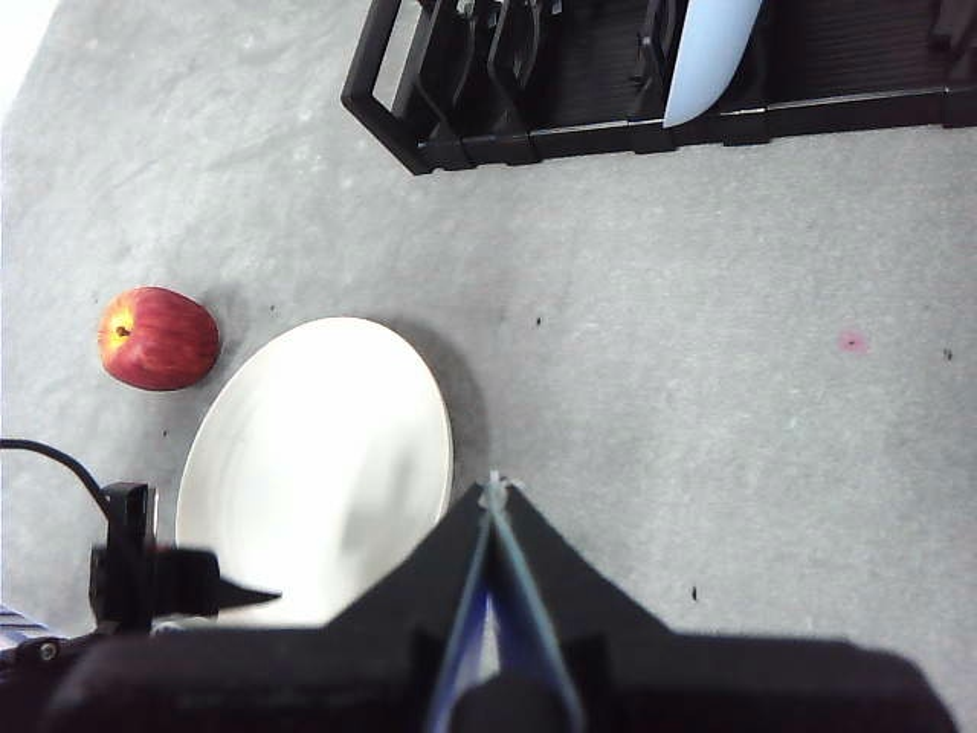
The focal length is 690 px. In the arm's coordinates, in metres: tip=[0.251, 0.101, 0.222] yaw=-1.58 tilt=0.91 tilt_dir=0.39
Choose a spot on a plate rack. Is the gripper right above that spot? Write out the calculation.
Plate rack: at (460, 107)
Spot straight below the gripper: (710, 609)
Error right in the image ≈ -0.110 m
Error up in the image ≈ 0.301 m
Image right, in the arm's axes = (cos(yaw), sin(yaw)) = (cos(-1.58), sin(-1.58)) = (-0.009, -1.000)
Image up, in the arm's axes = (-sin(yaw), cos(yaw)) = (1.000, -0.009)
Move = error right × image right + error up × image up = -0.110 × (-0.009, -1.000) + 0.301 × (1.000, -0.009) = (0.302, 0.107) m
Goal = tip + move = (0.251, 0.101) + (0.302, 0.107) = (0.553, 0.208) m
Length of the move = √(0.302² + 0.107²) = 0.320 m
Lined up (within 0.02 m)? 0.320 ≥ 0.02, so no
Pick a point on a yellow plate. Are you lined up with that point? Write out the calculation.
Yellow plate: at (313, 460)
Spot straight below the gripper: (710, 609)
Error right in the image ≈ -0.232 m
Error up in the image ≈ 0.096 m
Image right, in the arm's axes = (cos(yaw), sin(yaw)) = (cos(-1.58), sin(-1.58)) = (-0.009, -1.000)
Image up, in the arm's axes = (-sin(yaw), cos(yaw)) = (1.000, -0.009)
Move = error right × image right + error up × image up = -0.232 × (-0.009, -1.000) + 0.096 × (1.000, -0.009) = (0.098, 0.231) m
Goal = tip + move = (0.251, 0.101) + (0.098, 0.231) = (0.349, 0.332) m
Length of the move = √(0.098² + 0.231²) = 0.251 m
Lined up (within 0.02 m)? 0.251 ≥ 0.02, so no
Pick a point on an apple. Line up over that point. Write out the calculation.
Apple: at (157, 338)
Spot straight below the gripper: (710, 609)
Error right in the image ≈ -0.329 m
Error up in the image ≈ 0.178 m
Image right, in the arm's axes = (cos(yaw), sin(yaw)) = (cos(-1.58), sin(-1.58)) = (-0.009, -1.000)
Image up, in the arm's axes = (-sin(yaw), cos(yaw)) = (1.000, -0.009)
Move = error right × image right + error up × image up = -0.329 × (-0.009, -1.000) + 0.178 × (1.000, -0.009) = (0.181, 0.327) m
Goal = tip + move = (0.251, 0.101) + (0.181, 0.327) = (0.432, 0.428) m
Length of the move = √(0.181² + 0.327²) = 0.374 m
Lined up before moving (within 0.02 m)? 0.374 ≥ 0.02, so no
